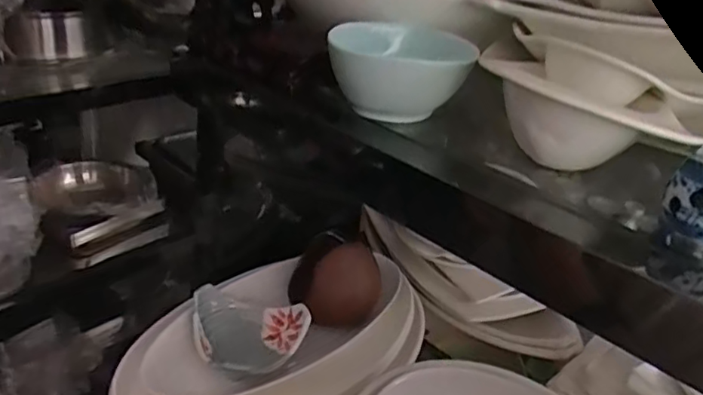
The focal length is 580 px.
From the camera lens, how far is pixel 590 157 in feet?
1.290

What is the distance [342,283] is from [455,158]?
279mm

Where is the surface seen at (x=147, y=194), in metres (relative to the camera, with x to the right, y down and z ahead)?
(-0.512, -0.009, 1.462)

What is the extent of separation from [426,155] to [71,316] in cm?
145.0

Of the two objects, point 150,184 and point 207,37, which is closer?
point 207,37

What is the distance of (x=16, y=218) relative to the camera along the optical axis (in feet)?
4.037

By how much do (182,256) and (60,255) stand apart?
1.067ft

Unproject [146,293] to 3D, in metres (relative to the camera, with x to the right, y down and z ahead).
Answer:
(-0.594, 0.279, 1.688)

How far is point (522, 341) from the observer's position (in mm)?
724

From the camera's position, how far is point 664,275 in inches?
14.29

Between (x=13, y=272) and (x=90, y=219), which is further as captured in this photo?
(x=90, y=219)

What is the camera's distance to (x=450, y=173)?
1.562ft

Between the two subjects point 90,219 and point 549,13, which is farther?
point 90,219

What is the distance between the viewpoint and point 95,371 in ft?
5.305

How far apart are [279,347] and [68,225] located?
964mm

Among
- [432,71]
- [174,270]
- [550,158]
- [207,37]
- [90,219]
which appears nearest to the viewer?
[550,158]

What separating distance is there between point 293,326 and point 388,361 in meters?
0.114

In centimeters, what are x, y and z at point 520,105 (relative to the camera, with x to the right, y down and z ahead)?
(11.7, -6.3, 40.1)

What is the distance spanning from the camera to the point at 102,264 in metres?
1.467

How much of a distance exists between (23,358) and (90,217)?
442 millimetres

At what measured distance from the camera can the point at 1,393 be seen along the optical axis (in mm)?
1533

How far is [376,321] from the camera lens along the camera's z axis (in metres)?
0.670

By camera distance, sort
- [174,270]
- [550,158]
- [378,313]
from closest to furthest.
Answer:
[550,158] → [378,313] → [174,270]
